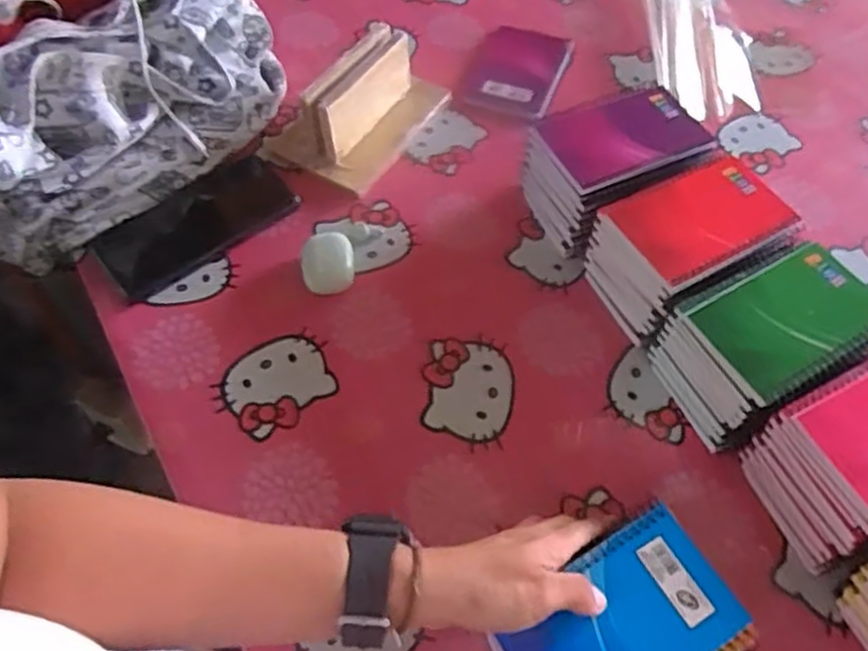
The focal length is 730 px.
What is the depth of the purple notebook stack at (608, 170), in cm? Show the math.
Endpoints: (529, 210), (673, 99)
Physical span ≈ 16.0 cm
Span in the image = √((673 − 529)² + (210 − 99)²) = 182 px
Distance = focal length × physical span ÷ span in the image = 730 × 16.0 ÷ 182 = 64.2 cm
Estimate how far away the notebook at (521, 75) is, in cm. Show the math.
Endpoints: (466, 63), (558, 87)
Physical span ≈ 10.1 cm
Span in the image = √((558 − 466)² + (87 − 63)²) = 95 px
Distance = focal length × physical span ÷ span in the image = 730 × 10.1 ÷ 95 = 77.6 cm
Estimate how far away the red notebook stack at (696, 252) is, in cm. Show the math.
Endpoints: (596, 295), (761, 179)
Physical span ≈ 16.4 cm
Span in the image = √((761 − 596)² + (295 − 179)²) = 202 px
Distance = focal length × physical span ÷ span in the image = 730 × 16.4 ÷ 202 = 59.3 cm
